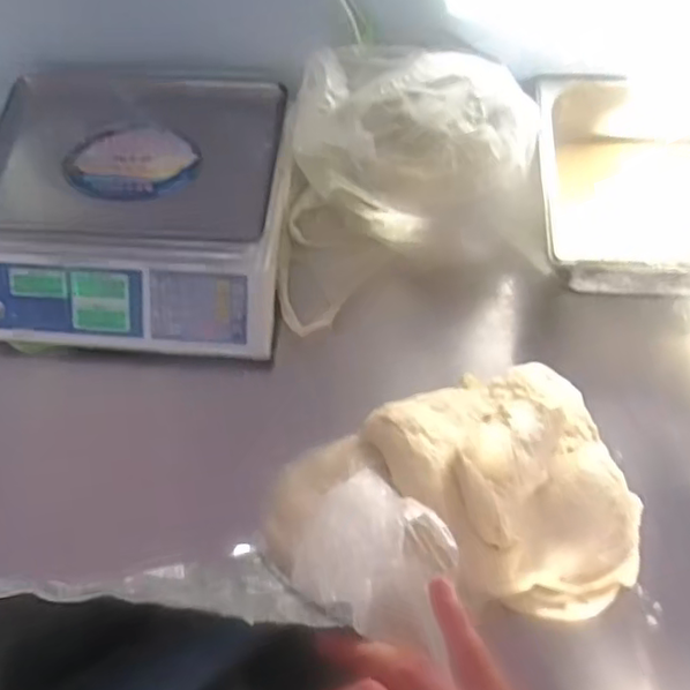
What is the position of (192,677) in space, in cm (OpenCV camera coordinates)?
(-8.8, 19.2, 42.2)

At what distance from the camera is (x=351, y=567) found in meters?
0.545

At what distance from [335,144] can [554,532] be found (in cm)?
45.6

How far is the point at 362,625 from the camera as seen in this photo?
52.6 cm

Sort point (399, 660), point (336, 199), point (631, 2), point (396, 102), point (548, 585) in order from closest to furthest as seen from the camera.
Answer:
point (399, 660) < point (548, 585) < point (396, 102) < point (336, 199) < point (631, 2)

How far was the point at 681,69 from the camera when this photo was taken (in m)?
1.574

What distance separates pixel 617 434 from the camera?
32.06 inches

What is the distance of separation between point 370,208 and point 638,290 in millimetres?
323

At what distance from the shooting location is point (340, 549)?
55.6 centimetres

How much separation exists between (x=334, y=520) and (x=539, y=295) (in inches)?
17.79

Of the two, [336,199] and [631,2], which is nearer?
[336,199]

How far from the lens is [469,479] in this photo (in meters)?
0.618

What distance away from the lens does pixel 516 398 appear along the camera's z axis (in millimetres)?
697

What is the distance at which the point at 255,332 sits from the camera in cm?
80.2

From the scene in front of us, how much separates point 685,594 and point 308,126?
62.6cm

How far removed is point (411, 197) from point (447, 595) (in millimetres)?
522

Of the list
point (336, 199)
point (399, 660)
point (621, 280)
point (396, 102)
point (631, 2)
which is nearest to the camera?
point (399, 660)

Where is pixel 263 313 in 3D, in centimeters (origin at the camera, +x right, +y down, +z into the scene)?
(-8.9, -3.5, 80.2)

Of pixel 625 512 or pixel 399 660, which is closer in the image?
pixel 399 660

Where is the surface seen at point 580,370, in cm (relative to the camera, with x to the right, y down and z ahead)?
(28.0, 3.1, 86.6)

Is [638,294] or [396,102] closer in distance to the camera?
[396,102]

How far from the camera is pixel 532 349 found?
0.902 m

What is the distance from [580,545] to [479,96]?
46.3 cm
